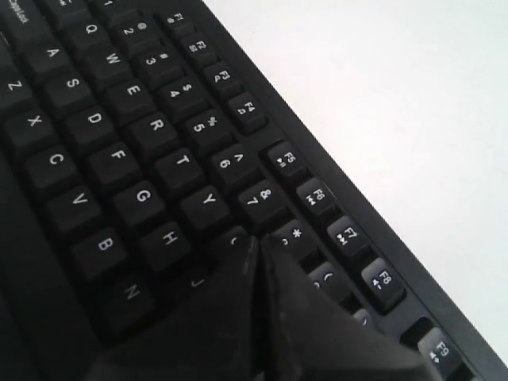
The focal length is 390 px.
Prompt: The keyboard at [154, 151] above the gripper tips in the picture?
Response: Yes.

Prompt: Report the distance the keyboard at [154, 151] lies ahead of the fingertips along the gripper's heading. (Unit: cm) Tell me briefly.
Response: The keyboard: 4.4 cm.

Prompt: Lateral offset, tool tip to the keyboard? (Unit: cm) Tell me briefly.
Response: From here, 3.9 cm left.

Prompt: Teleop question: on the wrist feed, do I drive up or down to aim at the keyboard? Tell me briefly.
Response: Up from the camera's view.

